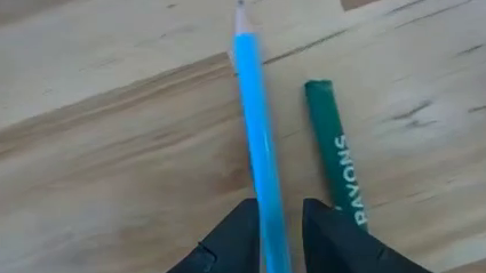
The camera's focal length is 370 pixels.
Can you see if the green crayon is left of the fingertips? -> No
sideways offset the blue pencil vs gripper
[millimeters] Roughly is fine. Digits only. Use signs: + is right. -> -7
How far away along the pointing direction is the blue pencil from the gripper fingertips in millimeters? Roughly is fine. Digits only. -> 19
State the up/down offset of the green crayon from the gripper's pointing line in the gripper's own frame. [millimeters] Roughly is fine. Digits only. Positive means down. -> -11
